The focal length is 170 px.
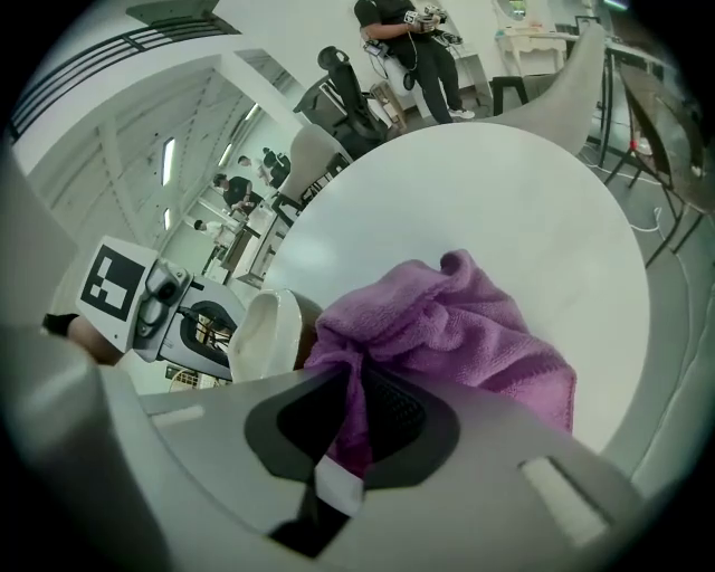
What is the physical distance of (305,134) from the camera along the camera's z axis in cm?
66.6

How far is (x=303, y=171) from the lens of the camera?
82.3 centimetres

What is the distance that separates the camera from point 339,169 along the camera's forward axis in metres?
0.65

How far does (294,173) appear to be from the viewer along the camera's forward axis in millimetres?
844
